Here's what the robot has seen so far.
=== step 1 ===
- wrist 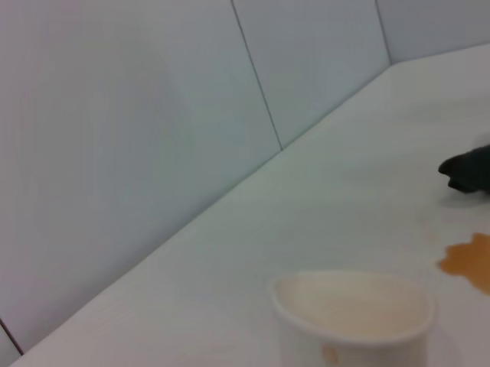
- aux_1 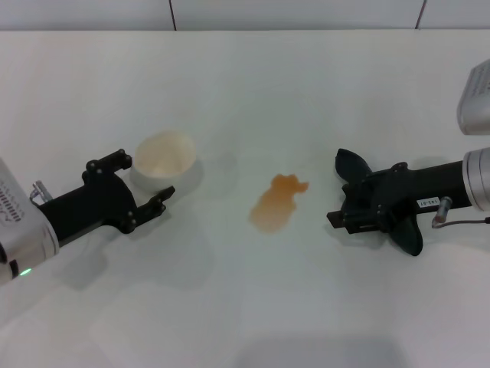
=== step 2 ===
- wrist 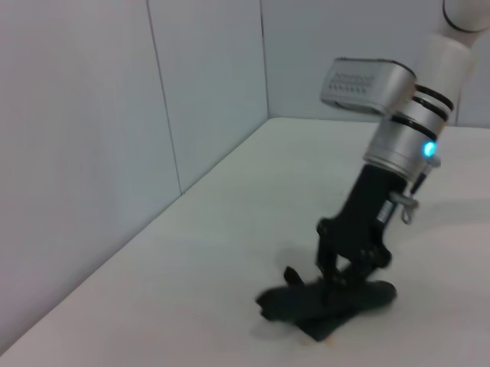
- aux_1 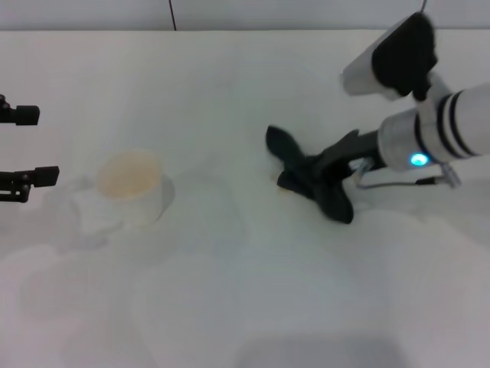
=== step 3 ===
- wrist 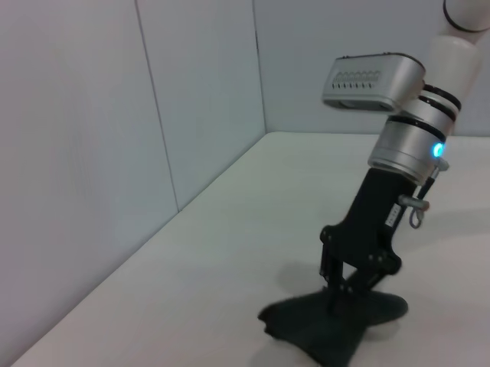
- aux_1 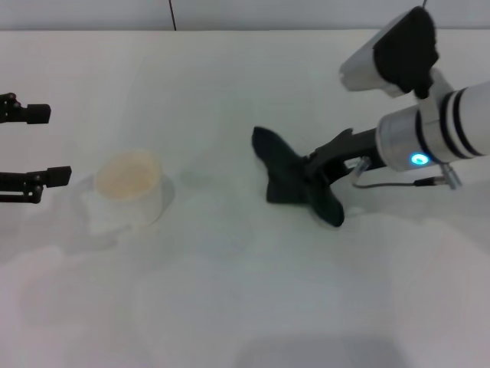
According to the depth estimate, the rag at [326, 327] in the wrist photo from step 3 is 439 millimeters from the camera.
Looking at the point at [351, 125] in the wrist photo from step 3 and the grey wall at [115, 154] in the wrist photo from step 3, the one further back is the point at [351, 125] in the wrist photo from step 3.
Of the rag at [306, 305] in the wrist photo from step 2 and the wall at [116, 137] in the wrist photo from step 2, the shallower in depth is the rag.
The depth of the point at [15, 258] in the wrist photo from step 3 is 506 millimeters.
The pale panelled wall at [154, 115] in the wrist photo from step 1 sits 505 millimeters from the camera.
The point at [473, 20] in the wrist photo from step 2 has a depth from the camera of 442 millimeters.
